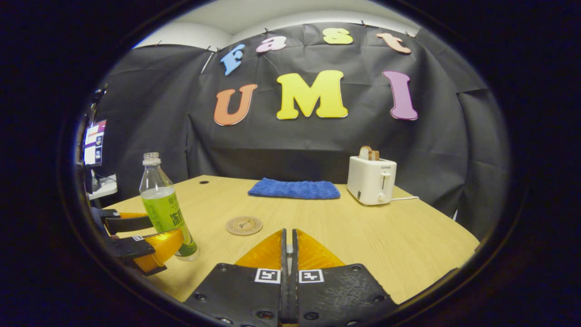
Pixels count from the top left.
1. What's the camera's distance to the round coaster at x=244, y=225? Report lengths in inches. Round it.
12 in
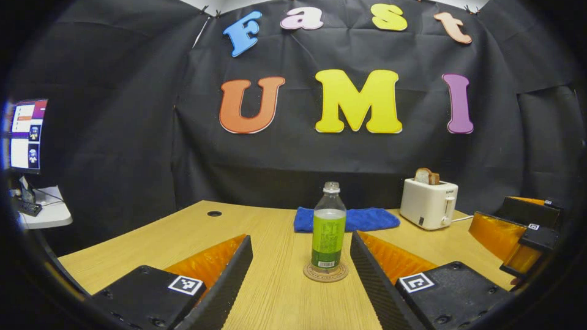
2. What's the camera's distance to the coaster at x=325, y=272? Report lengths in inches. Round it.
13 in
